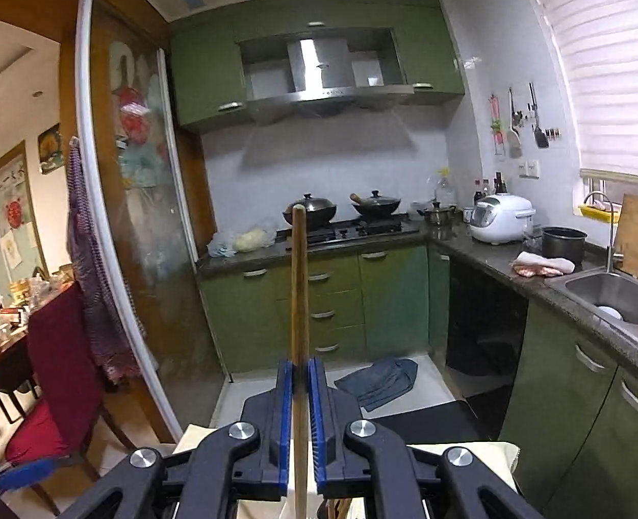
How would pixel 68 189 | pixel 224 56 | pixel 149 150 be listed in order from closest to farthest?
pixel 68 189, pixel 149 150, pixel 224 56

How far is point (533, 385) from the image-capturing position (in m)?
0.789

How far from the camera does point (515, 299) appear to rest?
900 millimetres

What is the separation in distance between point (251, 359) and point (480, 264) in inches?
55.96

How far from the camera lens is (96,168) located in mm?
821

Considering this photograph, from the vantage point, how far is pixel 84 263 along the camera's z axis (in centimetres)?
99.4

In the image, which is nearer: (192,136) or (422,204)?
(192,136)

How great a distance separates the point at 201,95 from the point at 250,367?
5.596 feet

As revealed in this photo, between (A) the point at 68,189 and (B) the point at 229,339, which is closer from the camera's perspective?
(A) the point at 68,189

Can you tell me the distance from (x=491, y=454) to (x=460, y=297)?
104.3 cm

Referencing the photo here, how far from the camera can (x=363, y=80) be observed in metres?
1.999

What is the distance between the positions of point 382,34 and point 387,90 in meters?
0.531

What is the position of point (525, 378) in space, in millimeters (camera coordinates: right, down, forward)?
(711, 374, 840)

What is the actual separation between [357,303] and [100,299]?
132.6cm

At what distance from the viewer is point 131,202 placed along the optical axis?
110.1 centimetres

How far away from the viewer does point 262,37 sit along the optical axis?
1.522 meters

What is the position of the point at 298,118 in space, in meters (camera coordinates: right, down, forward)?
(-0.123, -0.961, 1.987)

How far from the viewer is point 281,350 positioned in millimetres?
1834

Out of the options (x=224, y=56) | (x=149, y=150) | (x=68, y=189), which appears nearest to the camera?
(x=68, y=189)

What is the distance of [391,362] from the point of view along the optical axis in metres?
1.894

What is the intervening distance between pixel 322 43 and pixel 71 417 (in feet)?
7.679

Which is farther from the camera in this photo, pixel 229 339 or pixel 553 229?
pixel 229 339

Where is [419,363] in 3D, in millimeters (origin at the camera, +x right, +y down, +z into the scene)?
(652, 644, 1849)
